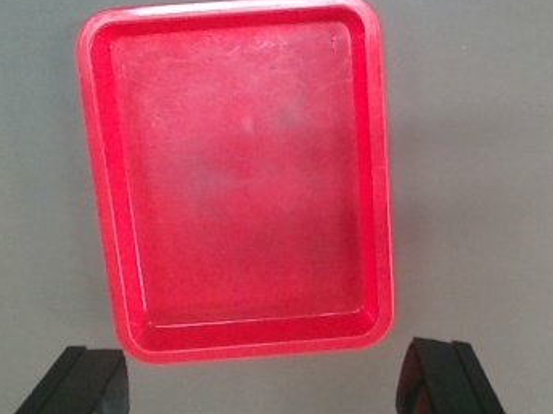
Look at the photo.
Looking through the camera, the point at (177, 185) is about 59.6 cm away.
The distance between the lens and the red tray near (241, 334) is 62.2 cm.
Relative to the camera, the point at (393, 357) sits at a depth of 64.0 cm.
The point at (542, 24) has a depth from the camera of 54.5 cm.
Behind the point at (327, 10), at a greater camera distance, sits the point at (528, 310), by 9.3 cm.
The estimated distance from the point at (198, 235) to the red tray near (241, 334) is 10.7 cm.
